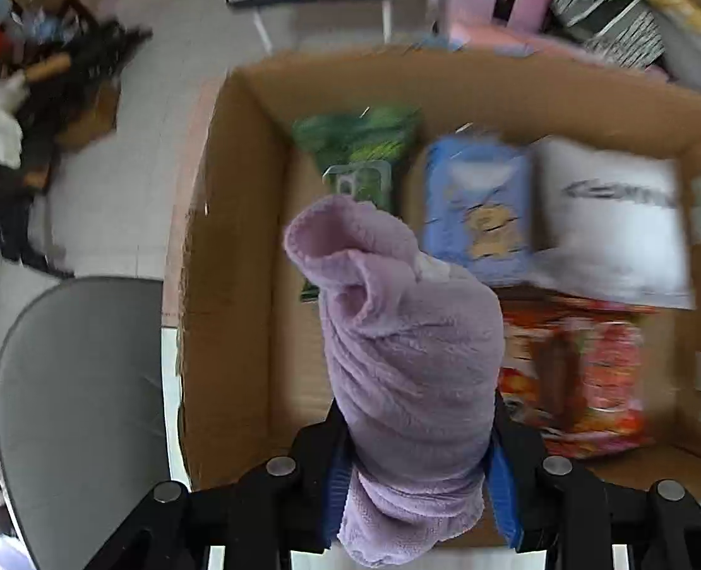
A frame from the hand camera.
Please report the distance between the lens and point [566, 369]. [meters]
0.21
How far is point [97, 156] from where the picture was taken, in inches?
48
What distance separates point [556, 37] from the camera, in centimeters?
64
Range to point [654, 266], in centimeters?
19
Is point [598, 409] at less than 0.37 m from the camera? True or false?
true
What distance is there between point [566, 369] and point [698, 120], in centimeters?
19
